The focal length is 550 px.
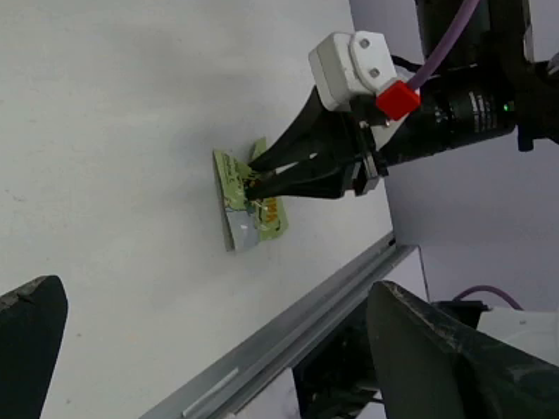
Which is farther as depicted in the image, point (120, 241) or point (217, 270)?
point (217, 270)

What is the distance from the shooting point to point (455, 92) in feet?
1.254

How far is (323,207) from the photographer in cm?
60.6

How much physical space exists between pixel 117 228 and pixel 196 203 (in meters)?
0.085

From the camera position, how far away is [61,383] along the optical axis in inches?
11.86

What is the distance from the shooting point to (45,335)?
0.132 m

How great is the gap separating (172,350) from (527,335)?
30.5 centimetres

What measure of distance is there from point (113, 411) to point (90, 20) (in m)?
0.250

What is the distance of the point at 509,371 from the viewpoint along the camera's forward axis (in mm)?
85

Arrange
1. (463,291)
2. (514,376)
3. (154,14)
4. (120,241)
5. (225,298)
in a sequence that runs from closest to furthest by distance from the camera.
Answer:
(514,376), (120,241), (154,14), (225,298), (463,291)

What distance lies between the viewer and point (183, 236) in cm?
40.6

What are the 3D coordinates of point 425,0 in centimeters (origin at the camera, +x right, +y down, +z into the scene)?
(9.9, -14.2, 38.9)

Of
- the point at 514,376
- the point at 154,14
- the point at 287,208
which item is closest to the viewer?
the point at 514,376

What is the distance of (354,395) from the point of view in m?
0.590

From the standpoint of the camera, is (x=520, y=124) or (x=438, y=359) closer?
(x=438, y=359)

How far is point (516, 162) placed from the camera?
0.747 metres

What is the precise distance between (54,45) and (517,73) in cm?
29.3

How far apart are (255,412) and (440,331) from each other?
37.8 cm

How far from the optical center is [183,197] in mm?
411

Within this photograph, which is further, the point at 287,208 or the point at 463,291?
the point at 463,291

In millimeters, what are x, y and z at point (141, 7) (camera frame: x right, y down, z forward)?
(-100, -145, 395)

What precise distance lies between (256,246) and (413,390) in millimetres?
377

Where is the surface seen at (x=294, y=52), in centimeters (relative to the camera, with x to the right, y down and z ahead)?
(1.5, -16.5, 59.0)
